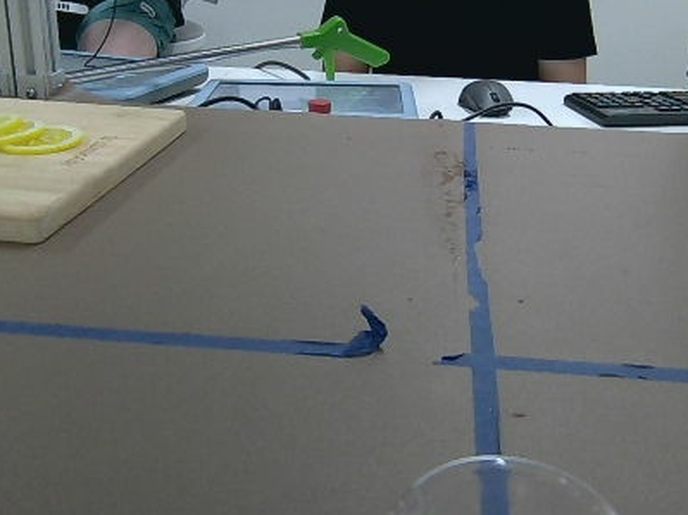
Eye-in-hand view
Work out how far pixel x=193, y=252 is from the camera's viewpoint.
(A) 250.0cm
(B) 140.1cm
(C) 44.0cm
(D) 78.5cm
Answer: C
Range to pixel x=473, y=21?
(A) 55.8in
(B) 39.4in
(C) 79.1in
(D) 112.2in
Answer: A
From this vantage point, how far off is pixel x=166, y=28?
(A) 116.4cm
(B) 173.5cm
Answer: B
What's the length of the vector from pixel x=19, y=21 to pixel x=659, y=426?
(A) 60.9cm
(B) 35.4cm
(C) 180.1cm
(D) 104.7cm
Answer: A
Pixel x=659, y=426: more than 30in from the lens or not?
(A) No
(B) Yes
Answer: A
